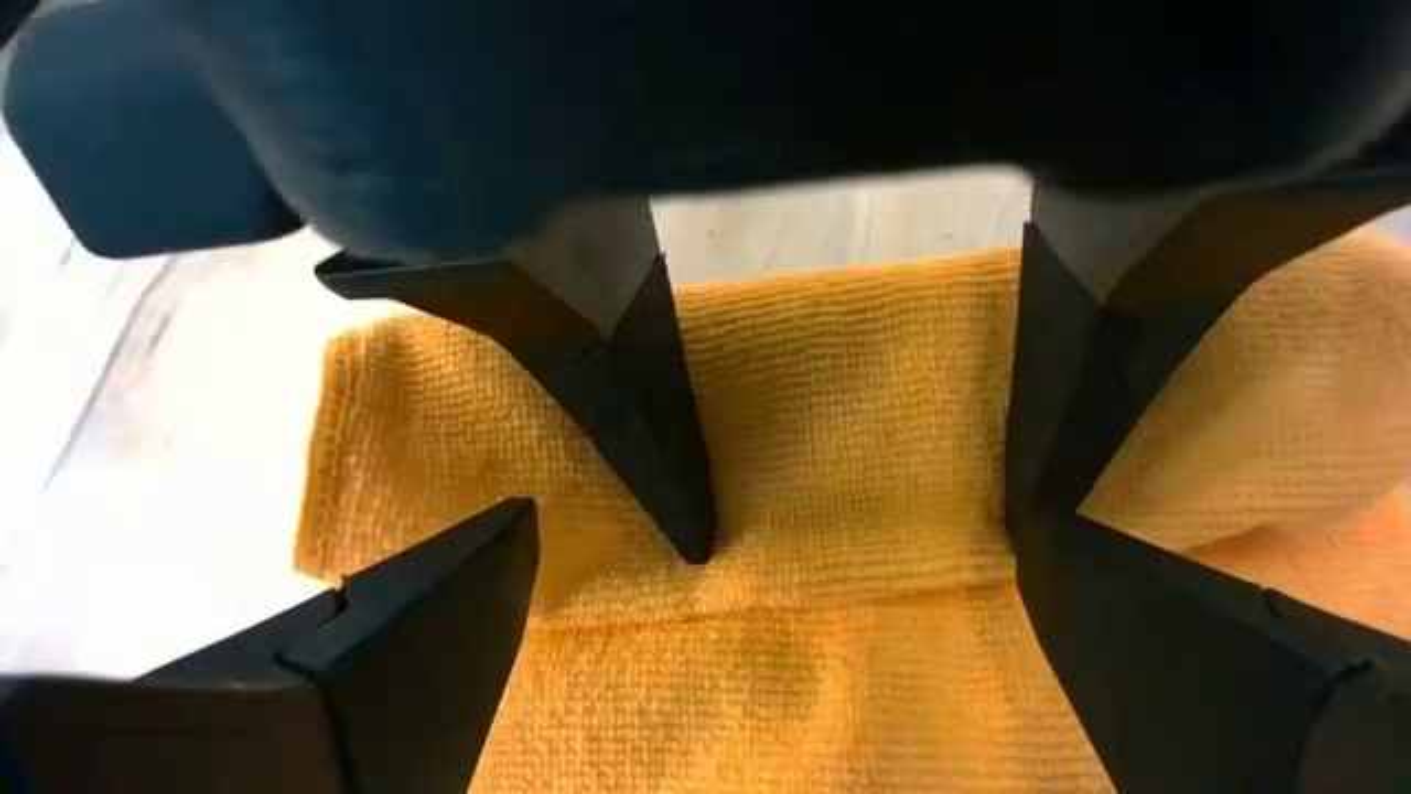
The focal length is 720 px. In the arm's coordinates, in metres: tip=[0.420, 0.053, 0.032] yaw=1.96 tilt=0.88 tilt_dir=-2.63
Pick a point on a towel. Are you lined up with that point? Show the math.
Towel: pixel (821, 664)
Going straight down, the gripper lands at: (780, 541)
Gap right in the image ≈ 0.005 m
Gap up in the image ≈ -0.017 m
Image right, in the arm's axes = (cos(yaw), sin(yaw)) = (cos(1.96), sin(1.96)) = (-0.379, 0.925)
Image up, in the arm's axes = (-sin(yaw), cos(yaw)) = (-0.925, -0.379)
Move = gap right × image right + gap up × image up = 0.005 × (-0.379, 0.925) + (-0.017) × (-0.925, -0.379) = (0.014, 0.011) m
Goal = tip + move = (0.420, 0.053) + (0.014, 0.011) = (0.434, 0.064) m
Distance to move = √(0.014² + 0.011²) = 0.018 m
Lined up (within 0.02 m)? 0.018 < 0.02, so yes
